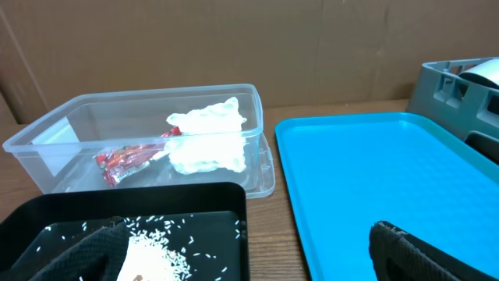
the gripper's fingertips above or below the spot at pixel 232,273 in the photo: above
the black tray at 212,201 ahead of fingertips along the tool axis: 7.2 inches
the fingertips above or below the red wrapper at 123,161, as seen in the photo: below
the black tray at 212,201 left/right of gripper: left
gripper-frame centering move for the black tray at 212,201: left: 1.9 inches, down: 5.4 inches
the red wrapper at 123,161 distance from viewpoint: 12.0 inches
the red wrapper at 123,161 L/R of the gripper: left
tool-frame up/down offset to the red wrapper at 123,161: down: 3.3 inches
